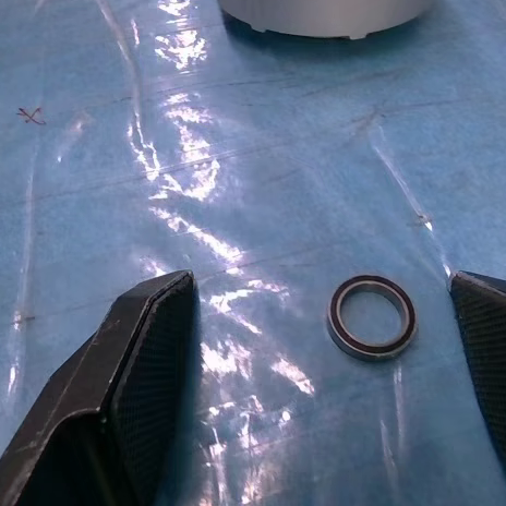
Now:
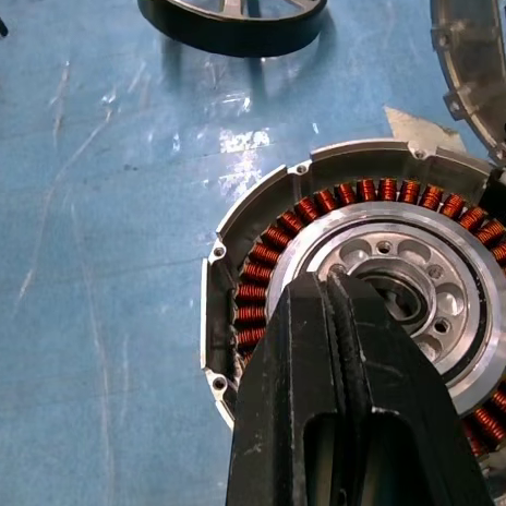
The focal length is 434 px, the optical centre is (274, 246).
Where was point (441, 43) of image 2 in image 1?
out of view
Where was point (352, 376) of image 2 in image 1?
on the gripper
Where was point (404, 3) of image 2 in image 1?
out of view
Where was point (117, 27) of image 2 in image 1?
out of view
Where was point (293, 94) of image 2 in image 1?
out of view
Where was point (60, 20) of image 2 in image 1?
out of view
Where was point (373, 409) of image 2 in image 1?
on the gripper
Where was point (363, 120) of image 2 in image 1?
out of view
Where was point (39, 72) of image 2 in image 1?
out of view
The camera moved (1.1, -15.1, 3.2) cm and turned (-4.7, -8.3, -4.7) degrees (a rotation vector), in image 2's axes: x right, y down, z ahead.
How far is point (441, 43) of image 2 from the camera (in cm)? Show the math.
Match in image 1: out of view, so can't triangulate
Depth by eye ≈ 10.5 cm
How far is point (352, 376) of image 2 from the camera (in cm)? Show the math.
Match in image 1: it moves with the camera, so can't triangulate
Depth by eye ≈ 6.3 cm
